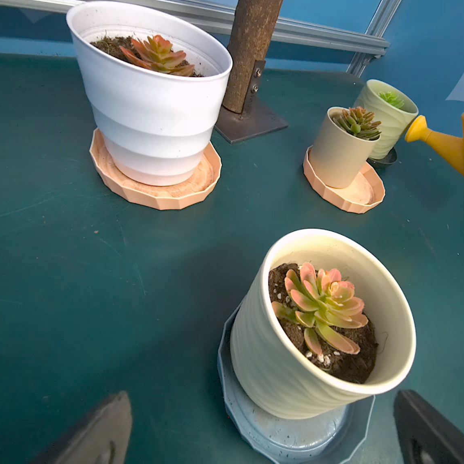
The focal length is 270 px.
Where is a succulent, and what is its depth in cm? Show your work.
Location: (323, 297)
Endpoints: (304, 331), (351, 283)
Size in the image = √((351 − 304)² + (331 − 283)²) = 67 px
Real size ≈ 4.4 cm
Depth = focal length × real size ÷ size in the image = 270 × 4.4 ÷ 67 = 17.7 cm
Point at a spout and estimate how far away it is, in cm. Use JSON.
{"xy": [448, 145], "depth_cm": 43.0}
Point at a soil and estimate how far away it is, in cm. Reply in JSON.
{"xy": [351, 368], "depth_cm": 17.2}
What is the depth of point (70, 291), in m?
0.208
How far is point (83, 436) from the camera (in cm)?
6.9
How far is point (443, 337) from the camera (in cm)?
30.6
